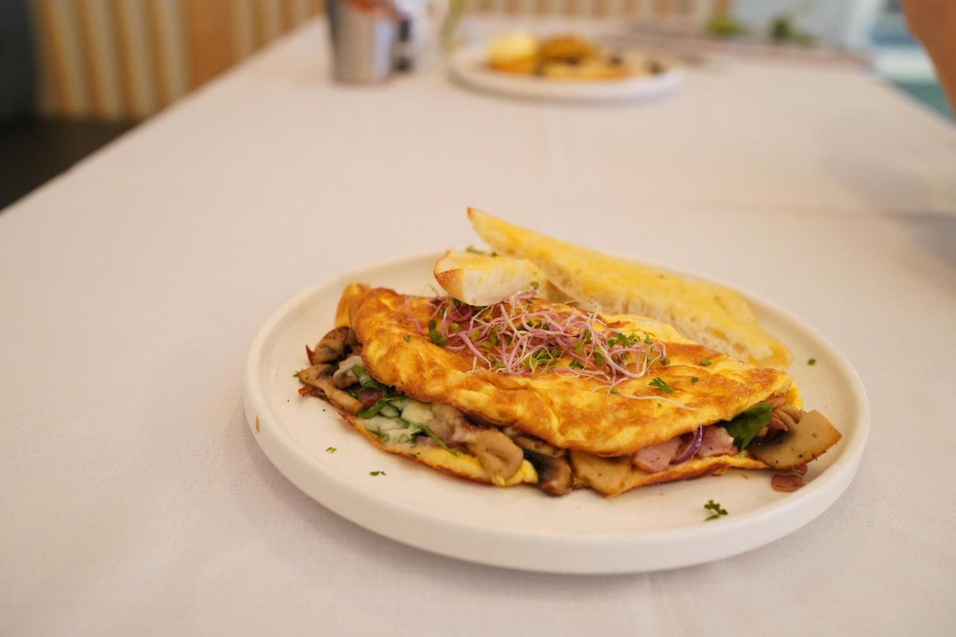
depth from camera for the toasted baguette slice at (640, 292)
=> 531 mm
what's the real distance the white ceramic plate at (526, 507) to the omelette at (553, 394)
=> 51 mm
I need to know which is nearer the camera, the white ceramic plate at (526, 507) or the point at (919, 337).
=> the white ceramic plate at (526, 507)
does the omelette at (553, 394) exceed 200 mm in distance from the camera
=> yes
Work out how far the sliced mushroom at (797, 443) is from the camera's viewpoint.
=> 419 mm
distance from camera to the point at (338, 441)?
=> 432 mm
